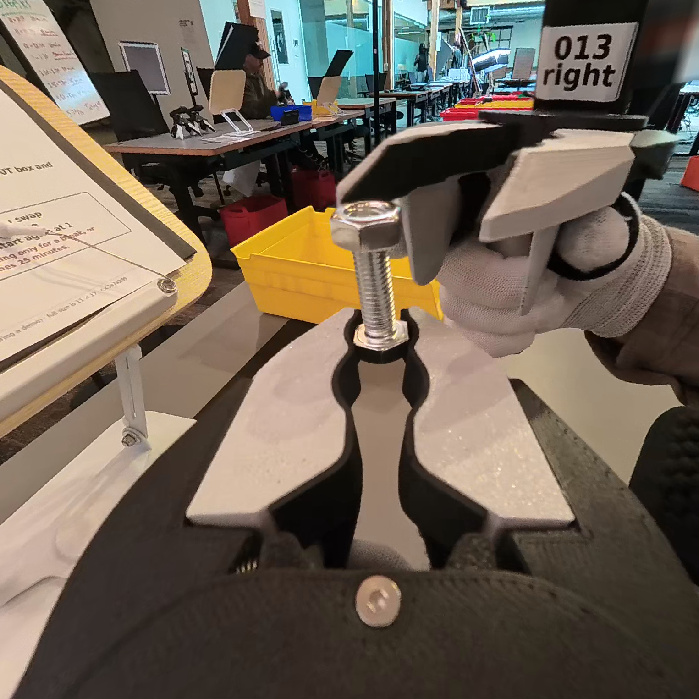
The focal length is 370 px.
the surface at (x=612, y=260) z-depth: 13cm
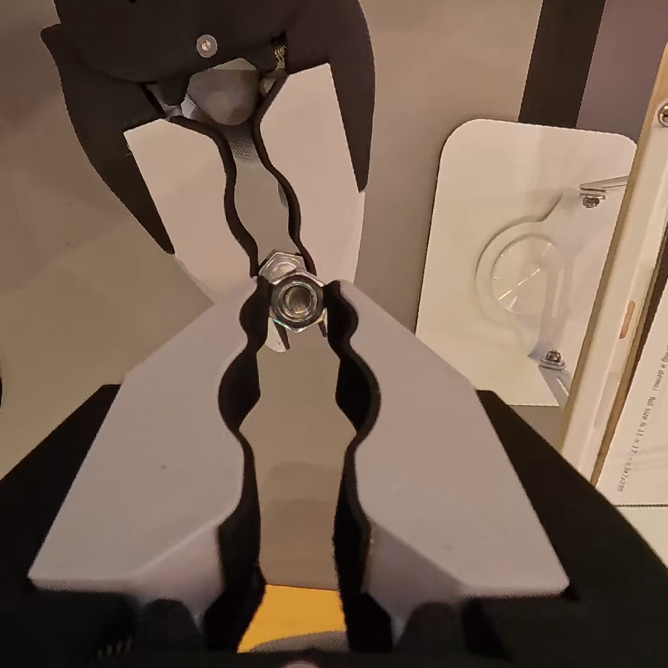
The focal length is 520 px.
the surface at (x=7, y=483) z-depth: 7cm
